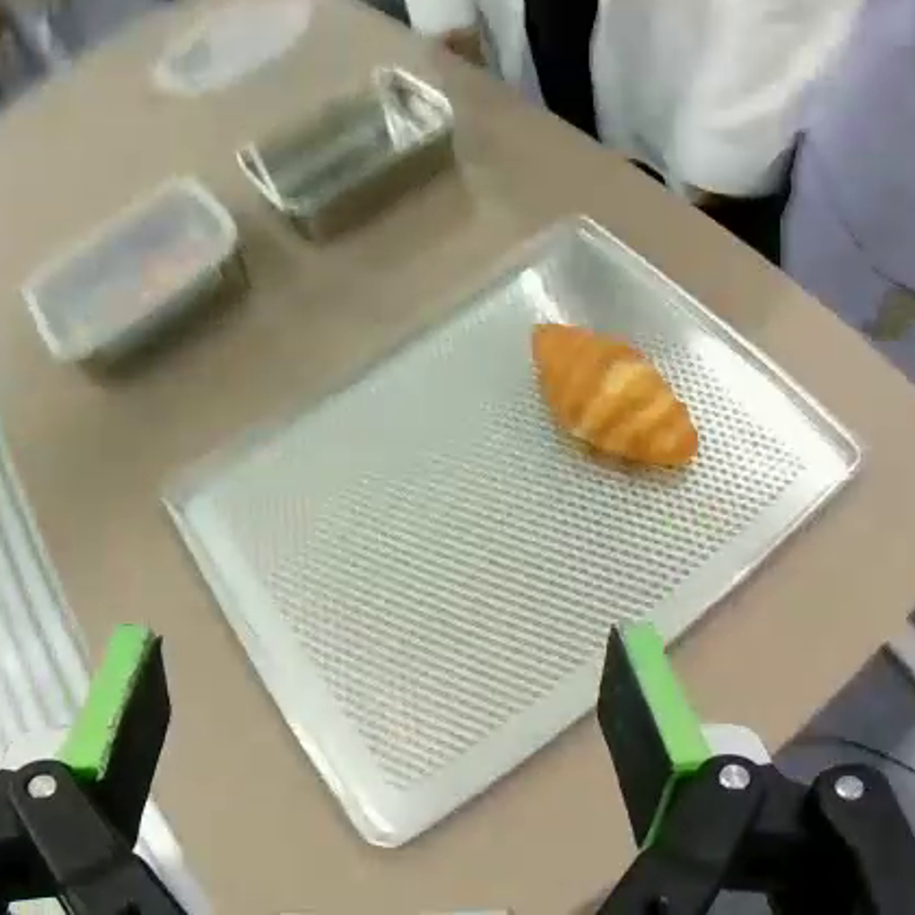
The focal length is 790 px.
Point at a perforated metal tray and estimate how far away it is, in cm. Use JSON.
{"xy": [407, 590], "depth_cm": 50.6}
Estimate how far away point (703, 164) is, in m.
0.64
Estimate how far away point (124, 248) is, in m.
0.71
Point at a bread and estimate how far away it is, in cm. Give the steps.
Location: (618, 394)
Edges: (570, 436), (647, 360)
Apparent size = √((647 − 570)² + (436 − 360)²) = 108 px
Real size ≈ 7.3 cm
Depth = focal length × real size ÷ apparent size = 790 × 7.3 ÷ 108 = 53.4 cm
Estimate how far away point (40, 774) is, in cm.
8.7
